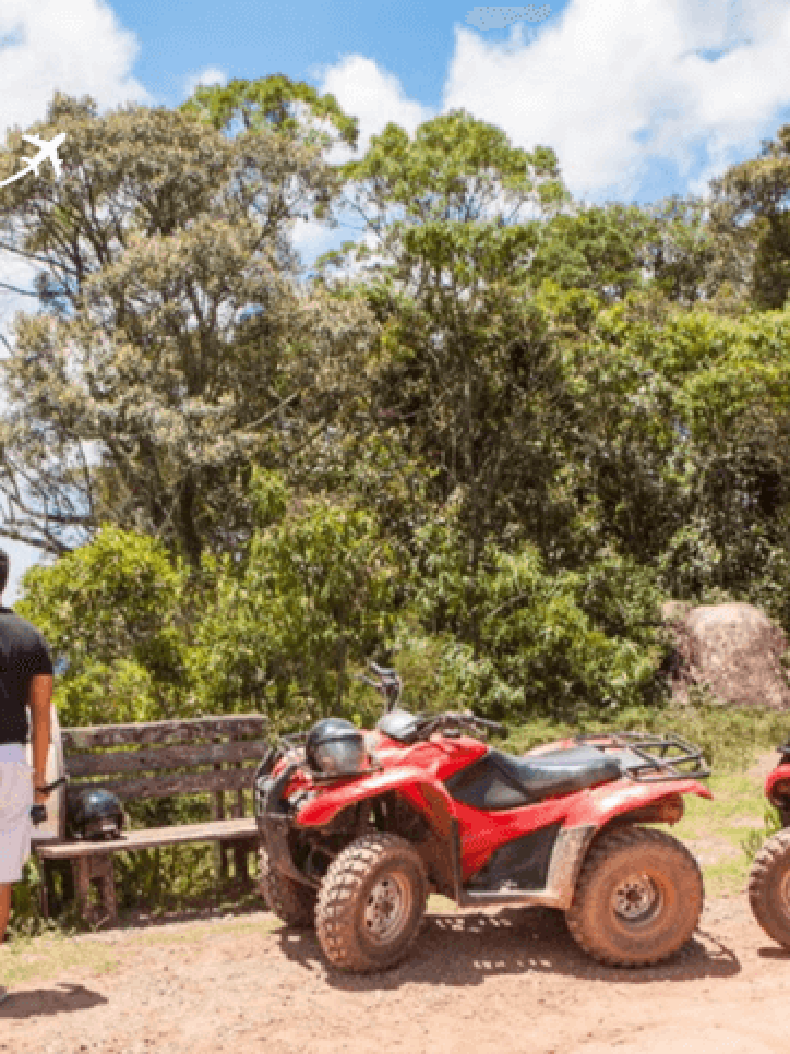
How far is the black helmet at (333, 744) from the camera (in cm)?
666.2
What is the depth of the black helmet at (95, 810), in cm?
779.3
